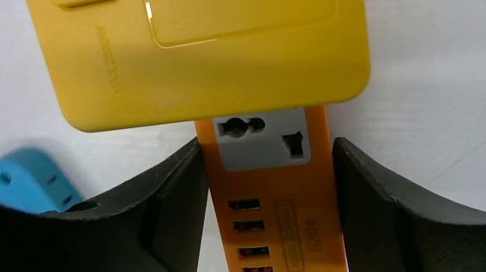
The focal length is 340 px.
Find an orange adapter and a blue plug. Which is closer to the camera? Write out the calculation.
Orange adapter: at (273, 236), depth ≈ 13.2 cm
Blue plug: at (29, 180), depth ≈ 15.9 cm
Compare the depths: 13.2 < 15.9
Answer: orange adapter
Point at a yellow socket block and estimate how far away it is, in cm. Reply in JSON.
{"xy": [209, 5], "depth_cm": 8.4}
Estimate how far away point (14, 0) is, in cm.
15.1
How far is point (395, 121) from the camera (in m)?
0.15
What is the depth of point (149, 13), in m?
0.09
